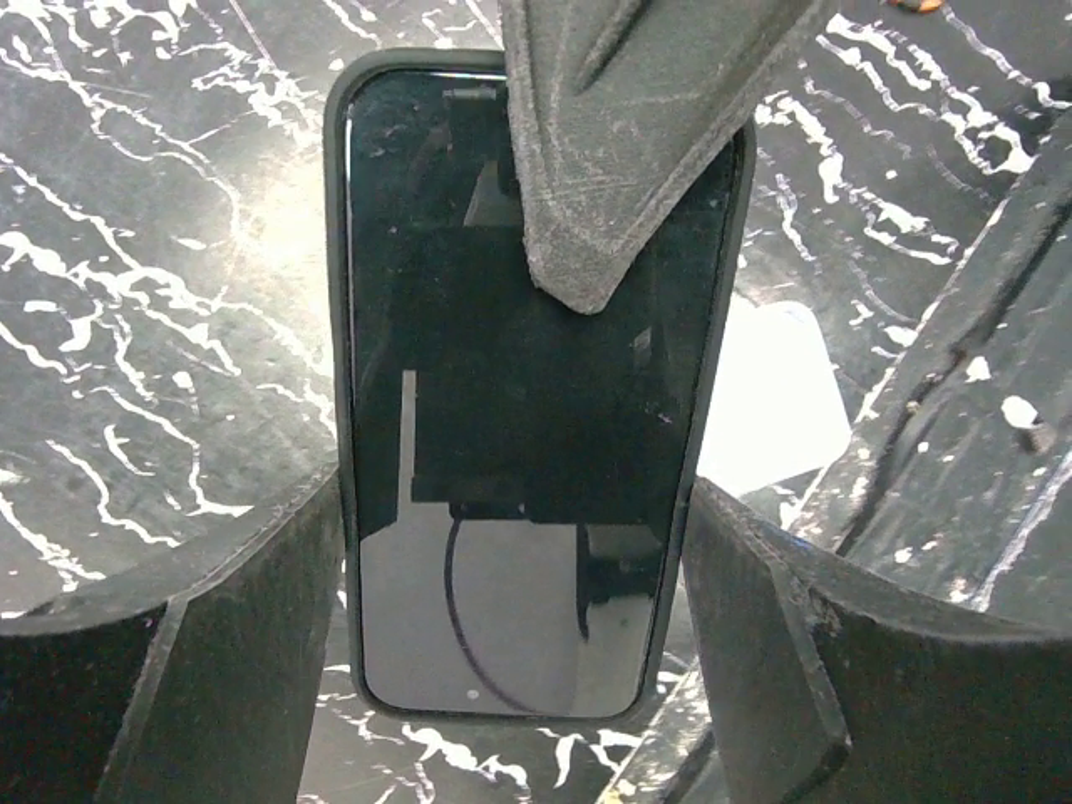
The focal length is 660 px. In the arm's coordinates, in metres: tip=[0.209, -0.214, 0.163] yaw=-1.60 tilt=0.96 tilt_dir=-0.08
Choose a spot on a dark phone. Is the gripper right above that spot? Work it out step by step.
Dark phone: at (520, 417)
Spot straight below the gripper: (515, 487)
Gap right in the picture ≈ 0.000 m
Gap up in the picture ≈ 0.015 m
Picture right, in the arm's axes = (cos(yaw), sin(yaw)) = (cos(-1.60), sin(-1.60)) = (-0.029, -1.000)
Picture up, in the arm's axes = (-sin(yaw), cos(yaw)) = (1.000, -0.029)
Move = gap right × picture right + gap up × picture up = 0.000 × (-0.029, -1.000) + 0.015 × (1.000, -0.029) = (0.015, 0.000) m
Goal = tip + move = (0.209, -0.214) + (0.015, 0.000) = (0.224, -0.214) m
Length of the move = √(0.015² + 0.000²) = 0.015 m
Lined up (within 0.02 m)? 0.015 < 0.02, so yes
